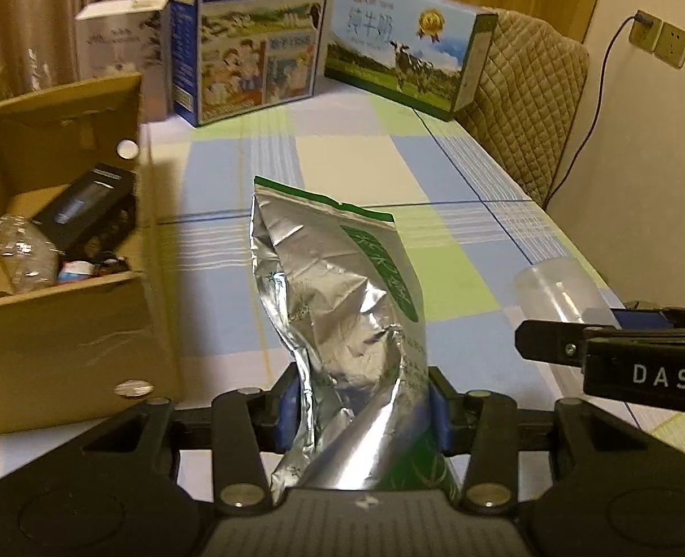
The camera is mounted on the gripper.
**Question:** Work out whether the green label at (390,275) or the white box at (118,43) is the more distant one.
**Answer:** The white box

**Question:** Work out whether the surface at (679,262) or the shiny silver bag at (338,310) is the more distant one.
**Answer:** The surface at (679,262)

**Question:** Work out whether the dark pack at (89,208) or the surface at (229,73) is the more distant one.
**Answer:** The surface at (229,73)

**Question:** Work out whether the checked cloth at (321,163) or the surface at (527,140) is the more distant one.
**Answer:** The surface at (527,140)

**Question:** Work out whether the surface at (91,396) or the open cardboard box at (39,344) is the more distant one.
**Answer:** The surface at (91,396)

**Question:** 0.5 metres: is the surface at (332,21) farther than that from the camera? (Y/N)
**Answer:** Y

